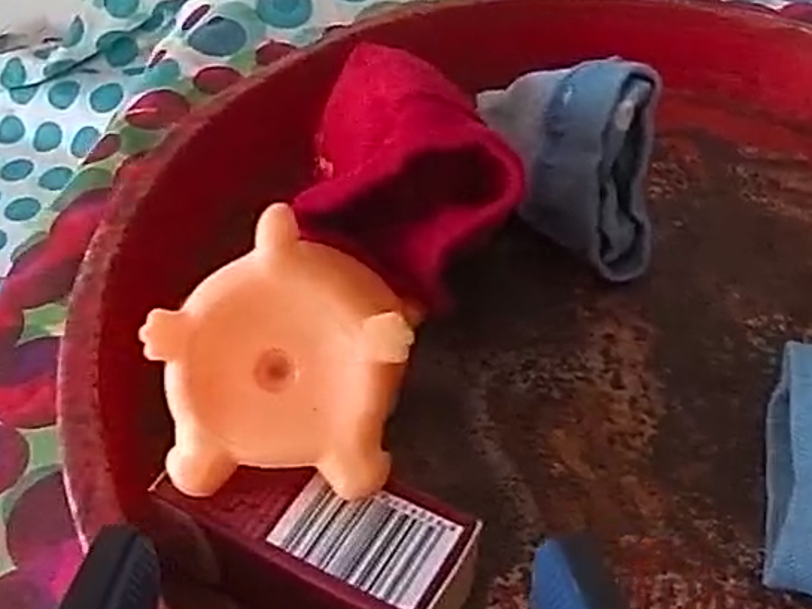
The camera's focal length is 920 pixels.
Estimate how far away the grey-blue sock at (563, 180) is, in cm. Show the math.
Physical size ~ 5.2 cm
Endpoints: (560, 247), (570, 67)
Size in the image = sqrt((570 - 560)**2 + (247 - 67)**2) = 180 px
Depth = focal length * physical size / size in the image = 920 * 5.2 / 180 = 26.6 cm
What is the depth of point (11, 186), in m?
0.582
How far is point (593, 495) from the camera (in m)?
0.214
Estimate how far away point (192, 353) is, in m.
0.173
